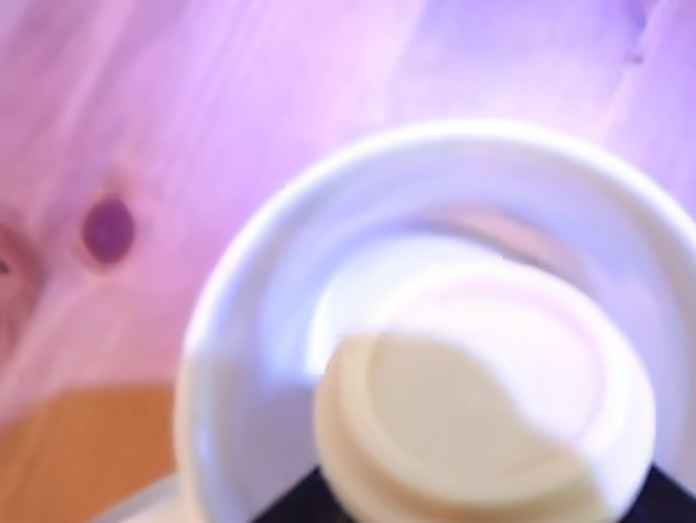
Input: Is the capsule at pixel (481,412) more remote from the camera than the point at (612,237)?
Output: no
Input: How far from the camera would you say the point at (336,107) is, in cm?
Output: Around 22.3 cm.
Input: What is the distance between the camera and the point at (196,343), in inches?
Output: It's about 5.7 in away.
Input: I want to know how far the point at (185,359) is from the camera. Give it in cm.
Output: Around 14.5 cm.
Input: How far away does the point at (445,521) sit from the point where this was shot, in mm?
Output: I'd say 97 mm.
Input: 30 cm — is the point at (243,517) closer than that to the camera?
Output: yes
